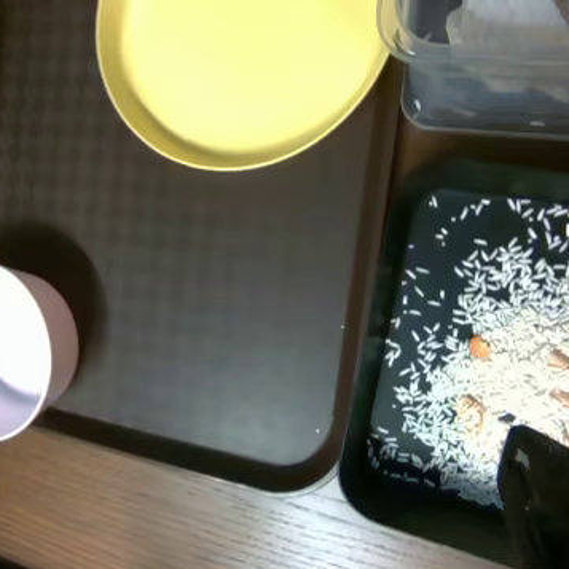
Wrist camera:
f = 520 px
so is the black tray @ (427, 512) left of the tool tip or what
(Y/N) N
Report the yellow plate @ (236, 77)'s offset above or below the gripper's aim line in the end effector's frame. up by 0.056 meters
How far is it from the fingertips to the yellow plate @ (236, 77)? 0.272 meters
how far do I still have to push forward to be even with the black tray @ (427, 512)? 0.134 meters
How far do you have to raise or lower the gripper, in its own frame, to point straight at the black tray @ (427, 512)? down by 0.160 meters
